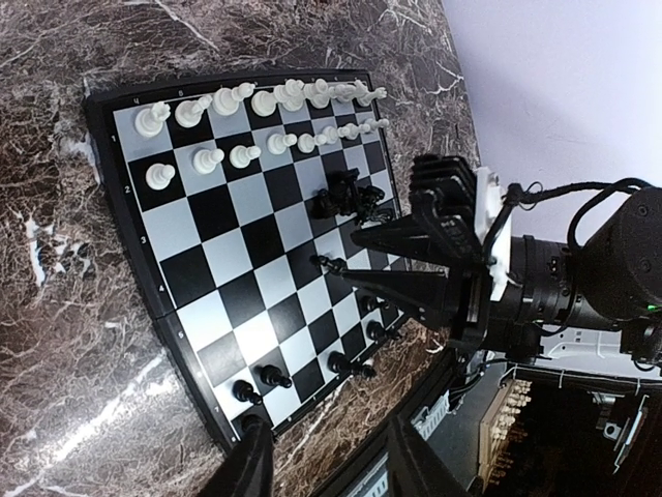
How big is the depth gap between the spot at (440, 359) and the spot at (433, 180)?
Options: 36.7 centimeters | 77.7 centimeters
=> 36.7 centimeters
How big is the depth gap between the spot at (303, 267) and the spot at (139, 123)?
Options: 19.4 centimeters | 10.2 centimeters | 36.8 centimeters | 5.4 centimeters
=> 10.2 centimeters
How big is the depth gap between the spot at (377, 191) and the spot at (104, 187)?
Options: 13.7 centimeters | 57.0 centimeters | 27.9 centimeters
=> 13.7 centimeters
